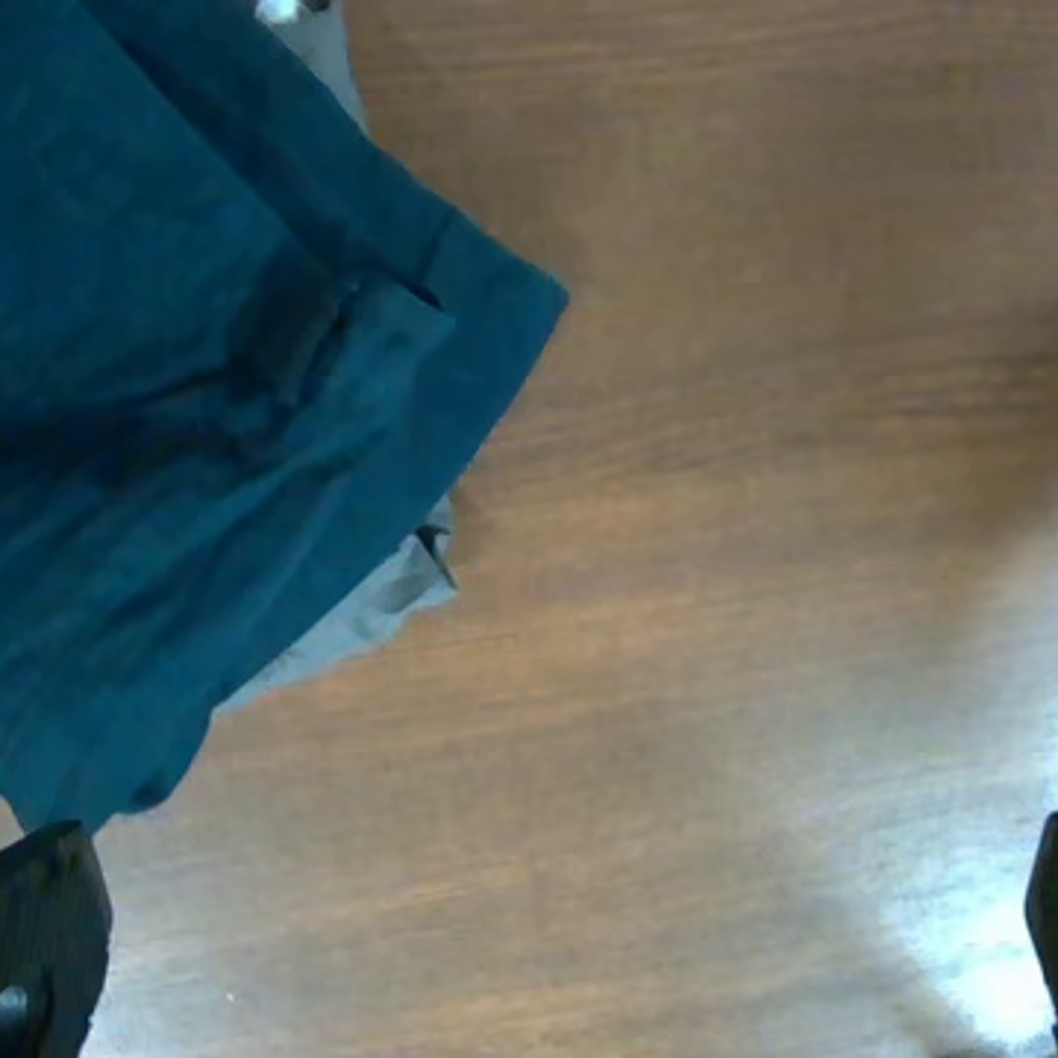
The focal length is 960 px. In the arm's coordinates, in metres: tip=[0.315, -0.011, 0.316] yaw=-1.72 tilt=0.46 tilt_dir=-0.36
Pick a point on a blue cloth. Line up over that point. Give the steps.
Blue cloth: at (86, 351)
Going straight down, the gripper lands at: (502, 599)
Error right in the image: about -0.135 m
Error up in the image: about 0.088 m
Image right, in the arm's axes = (cos(yaw), sin(yaw)) = (cos(-1.72), sin(-1.72)) = (-0.149, -0.989)
Image up, in the arm's axes = (-sin(yaw), cos(yaw)) = (0.989, -0.149)
Move = error right * image right + error up * image up = -0.135 * (-0.149, -0.989) + 0.088 * (0.989, -0.149) = (0.107, 0.120) m
Target = tip + move = (0.315, -0.011) + (0.107, 0.120) = (0.422, 0.109) m
Distance to move = sqrt(0.107^2 + 0.120^2) = 0.161 m
Already lined up (within 0.02 m)? 0.161 >= 0.02, so no
